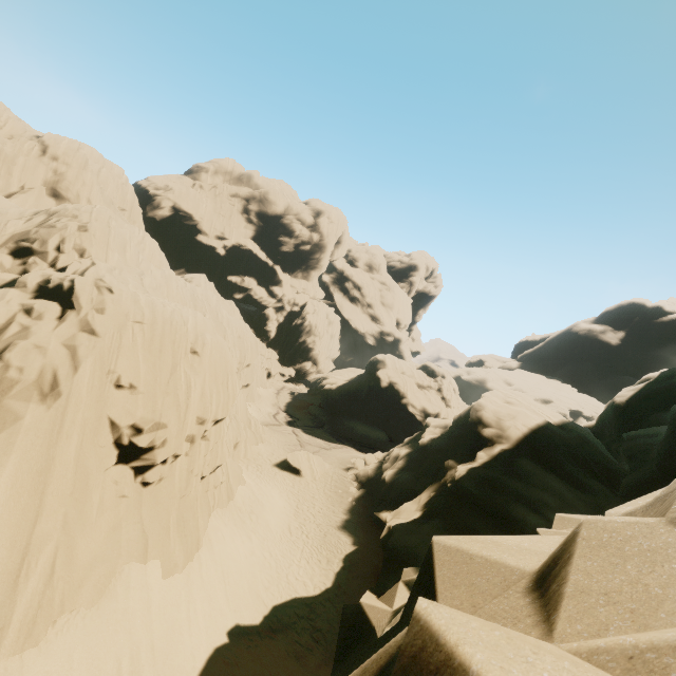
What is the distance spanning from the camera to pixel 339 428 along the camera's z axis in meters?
42.9

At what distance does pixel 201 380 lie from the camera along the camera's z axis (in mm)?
16516

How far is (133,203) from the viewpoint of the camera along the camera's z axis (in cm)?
5106

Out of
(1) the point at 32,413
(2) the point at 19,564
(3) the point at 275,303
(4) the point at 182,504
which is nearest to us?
(2) the point at 19,564

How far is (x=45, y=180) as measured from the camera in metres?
34.3

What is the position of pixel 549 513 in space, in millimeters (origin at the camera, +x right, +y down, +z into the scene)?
(10358, 8601, 16531)

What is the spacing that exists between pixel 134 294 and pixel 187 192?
51.4 meters

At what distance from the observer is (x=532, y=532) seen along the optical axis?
15391 millimetres

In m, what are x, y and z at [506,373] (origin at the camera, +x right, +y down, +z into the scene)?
(39.56, 8.31, 79.38)

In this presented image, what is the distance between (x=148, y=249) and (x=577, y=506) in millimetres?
45242

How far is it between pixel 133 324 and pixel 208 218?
51343 mm

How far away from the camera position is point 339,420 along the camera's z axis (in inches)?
1737

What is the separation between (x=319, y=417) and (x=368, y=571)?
2777cm

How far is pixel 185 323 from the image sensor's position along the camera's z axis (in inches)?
690

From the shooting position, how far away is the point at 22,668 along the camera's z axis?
797cm

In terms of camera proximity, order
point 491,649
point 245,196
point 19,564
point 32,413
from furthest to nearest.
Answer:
point 245,196
point 32,413
point 19,564
point 491,649

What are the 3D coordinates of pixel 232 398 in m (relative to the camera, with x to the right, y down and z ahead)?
(-5.61, 3.24, 18.03)

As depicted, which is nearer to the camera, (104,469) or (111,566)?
(111,566)

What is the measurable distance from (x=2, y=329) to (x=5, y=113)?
40070 millimetres

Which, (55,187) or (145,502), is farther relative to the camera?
(55,187)

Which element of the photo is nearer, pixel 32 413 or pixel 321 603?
pixel 32 413

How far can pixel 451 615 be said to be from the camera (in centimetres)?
76

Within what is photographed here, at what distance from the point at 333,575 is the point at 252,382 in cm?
3218
